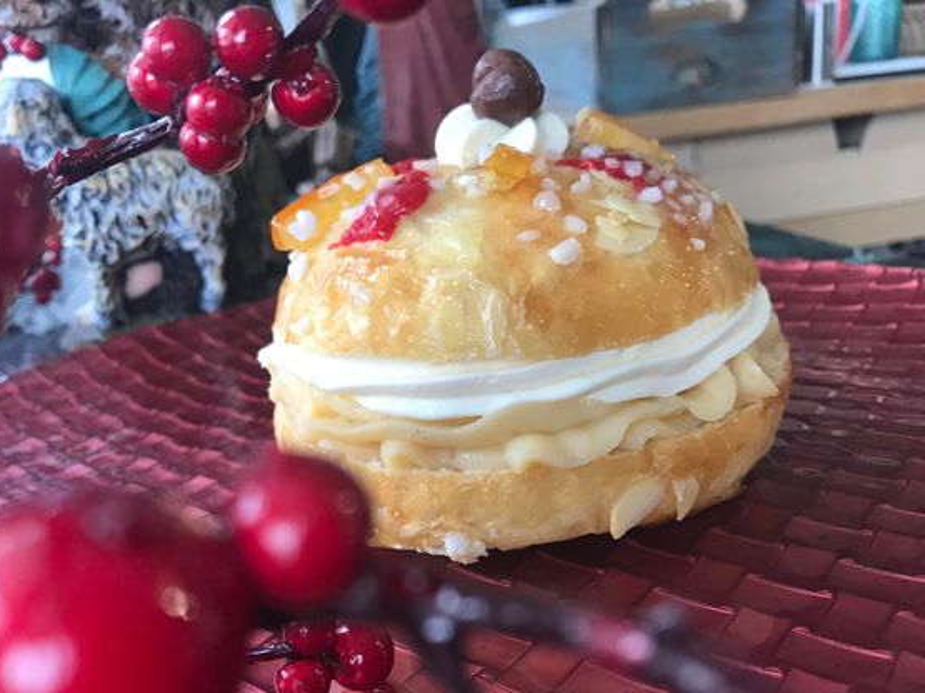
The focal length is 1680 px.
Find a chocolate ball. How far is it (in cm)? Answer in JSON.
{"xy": [505, 87], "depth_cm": 32.7}
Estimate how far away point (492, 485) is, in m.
0.300
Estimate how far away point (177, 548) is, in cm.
16.5
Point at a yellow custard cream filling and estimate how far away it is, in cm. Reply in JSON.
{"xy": [530, 422], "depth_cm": 29.9}
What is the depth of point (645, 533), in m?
0.312
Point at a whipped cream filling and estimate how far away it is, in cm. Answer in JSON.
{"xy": [534, 380], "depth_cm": 29.9}
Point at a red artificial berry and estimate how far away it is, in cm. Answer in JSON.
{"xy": [300, 528], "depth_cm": 16.5}
